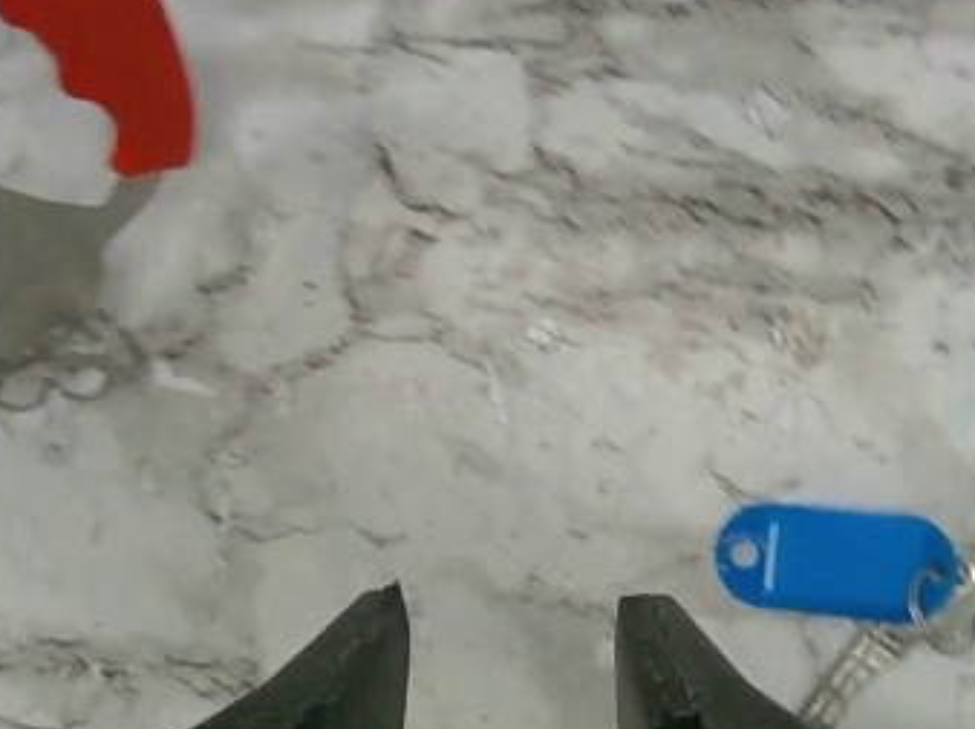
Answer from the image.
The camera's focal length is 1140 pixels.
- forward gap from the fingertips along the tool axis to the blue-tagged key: 50 mm
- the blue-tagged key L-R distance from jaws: right 66 mm
